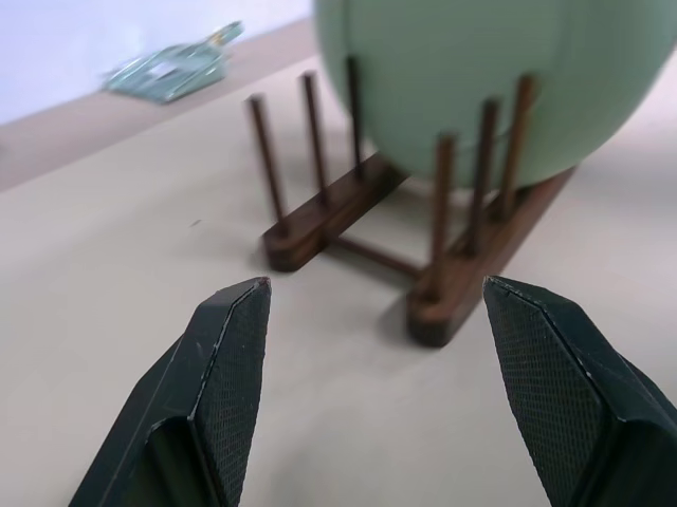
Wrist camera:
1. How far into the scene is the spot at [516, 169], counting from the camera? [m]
Close to 0.208 m.
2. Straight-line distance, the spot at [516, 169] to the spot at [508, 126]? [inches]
0.9 in
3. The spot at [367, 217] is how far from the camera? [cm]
Its depth is about 27.2 cm.
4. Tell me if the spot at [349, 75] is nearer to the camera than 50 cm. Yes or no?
yes
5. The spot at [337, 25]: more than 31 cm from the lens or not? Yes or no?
no
